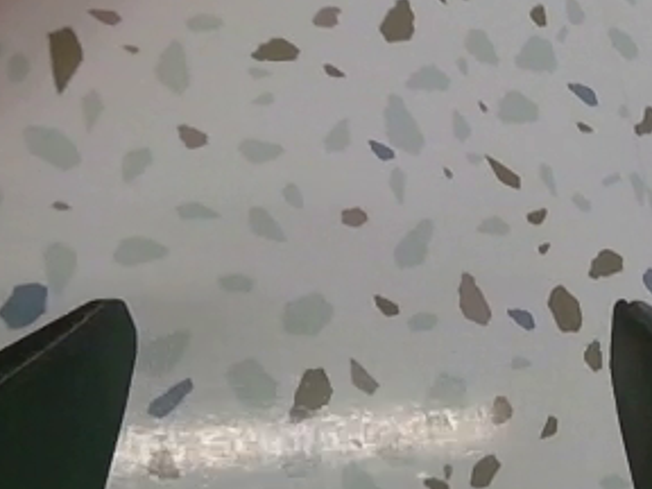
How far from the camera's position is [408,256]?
33.2cm

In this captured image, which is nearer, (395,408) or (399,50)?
(395,408)

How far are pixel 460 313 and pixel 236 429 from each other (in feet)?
0.307

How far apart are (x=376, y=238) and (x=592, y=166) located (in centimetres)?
11.1

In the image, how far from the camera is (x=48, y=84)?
312 mm

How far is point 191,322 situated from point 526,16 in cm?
20.9

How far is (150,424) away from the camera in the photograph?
0.285 m

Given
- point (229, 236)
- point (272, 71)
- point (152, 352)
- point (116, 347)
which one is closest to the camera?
point (116, 347)

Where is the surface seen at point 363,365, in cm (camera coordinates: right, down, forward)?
(1.4, 4.2, 31.2)

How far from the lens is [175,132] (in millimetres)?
320

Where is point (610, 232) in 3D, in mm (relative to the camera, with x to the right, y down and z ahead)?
(120, -5, 365)

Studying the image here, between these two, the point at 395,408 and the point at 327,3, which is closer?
the point at 395,408

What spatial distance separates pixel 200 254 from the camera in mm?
308

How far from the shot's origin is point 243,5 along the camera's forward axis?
34.8 centimetres

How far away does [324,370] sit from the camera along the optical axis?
307mm

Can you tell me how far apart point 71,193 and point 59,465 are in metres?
0.190

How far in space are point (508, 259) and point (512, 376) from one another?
47 millimetres

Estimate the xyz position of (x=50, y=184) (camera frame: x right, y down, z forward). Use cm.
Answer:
(-9.0, -2.0, 30.1)

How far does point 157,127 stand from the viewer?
319 mm

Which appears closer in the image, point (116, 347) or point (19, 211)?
point (116, 347)

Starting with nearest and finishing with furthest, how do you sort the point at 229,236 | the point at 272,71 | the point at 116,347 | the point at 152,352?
the point at 116,347 < the point at 152,352 < the point at 229,236 < the point at 272,71

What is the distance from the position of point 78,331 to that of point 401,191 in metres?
0.222

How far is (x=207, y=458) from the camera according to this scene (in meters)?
0.286
